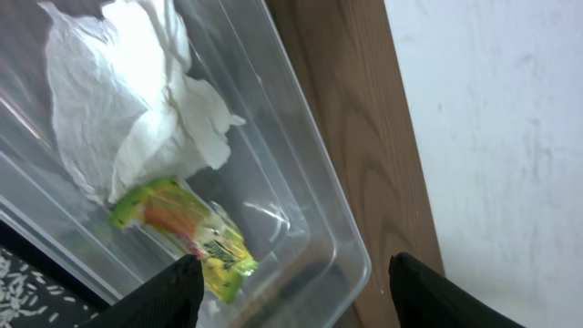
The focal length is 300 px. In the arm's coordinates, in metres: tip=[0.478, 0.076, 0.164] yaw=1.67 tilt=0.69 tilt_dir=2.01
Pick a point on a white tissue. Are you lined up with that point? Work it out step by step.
White tissue: pixel (144, 119)
Spot straight below the gripper: (166, 172)
Offset right in the picture: about -0.009 m
Offset up in the picture: about 0.037 m
Picture right, in the arm's axes = (cos(yaw), sin(yaw)) = (cos(1.67), sin(1.67)) = (-0.099, 0.995)
Picture up, in the arm's axes = (-sin(yaw), cos(yaw)) = (-0.995, -0.099)
Move = offset right * picture right + offset up * picture up = -0.009 * (-0.099, 0.995) + 0.037 * (-0.995, -0.099) = (-0.036, -0.013) m
Goal = tip + move = (0.478, 0.076) + (-0.036, -0.013) = (0.442, 0.063) m
Length of the move = sqrt((-0.036)^2 + (-0.013)^2) = 0.038 m
Lined up (within 0.02 m)? 0.038 >= 0.02, so no
